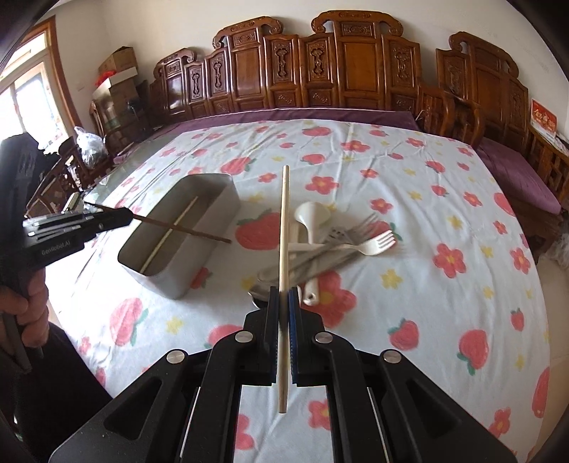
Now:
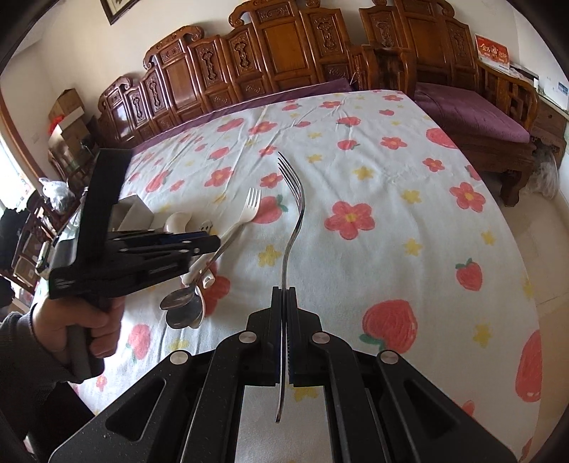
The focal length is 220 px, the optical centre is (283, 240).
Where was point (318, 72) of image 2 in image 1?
[387, 99]
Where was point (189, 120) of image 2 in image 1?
[248, 111]
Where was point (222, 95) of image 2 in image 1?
[287, 95]
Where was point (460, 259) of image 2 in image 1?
[513, 307]
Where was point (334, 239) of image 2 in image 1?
[440, 275]
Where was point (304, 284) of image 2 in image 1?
[422, 308]
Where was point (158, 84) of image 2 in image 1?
[223, 66]
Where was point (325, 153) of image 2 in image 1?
[423, 193]
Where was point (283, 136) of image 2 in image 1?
[381, 163]
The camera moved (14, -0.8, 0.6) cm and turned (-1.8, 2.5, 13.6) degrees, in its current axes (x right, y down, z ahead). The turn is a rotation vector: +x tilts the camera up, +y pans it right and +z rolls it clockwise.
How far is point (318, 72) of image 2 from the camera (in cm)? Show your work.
In image 1: (387, 99)
Lens distortion: too large to triangulate
Depth ≈ 91.6 cm
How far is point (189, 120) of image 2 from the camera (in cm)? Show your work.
In image 1: (248, 111)
Lens distortion: too large to triangulate
Depth ≈ 118.8 cm
